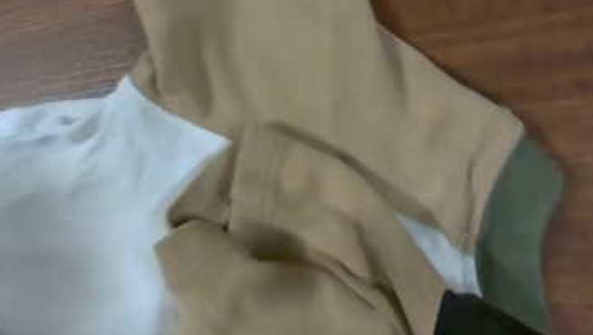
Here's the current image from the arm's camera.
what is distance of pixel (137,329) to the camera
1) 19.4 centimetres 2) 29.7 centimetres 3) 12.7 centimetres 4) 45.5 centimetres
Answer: 1) 19.4 centimetres
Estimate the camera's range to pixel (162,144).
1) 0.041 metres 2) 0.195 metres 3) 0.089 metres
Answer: 2) 0.195 metres
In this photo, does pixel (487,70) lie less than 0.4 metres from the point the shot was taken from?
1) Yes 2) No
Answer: 1) Yes
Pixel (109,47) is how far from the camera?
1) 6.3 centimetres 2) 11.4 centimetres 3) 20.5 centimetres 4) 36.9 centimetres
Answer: 3) 20.5 centimetres
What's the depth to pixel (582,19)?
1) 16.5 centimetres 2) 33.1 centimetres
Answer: 1) 16.5 centimetres
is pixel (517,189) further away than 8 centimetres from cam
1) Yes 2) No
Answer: 1) Yes
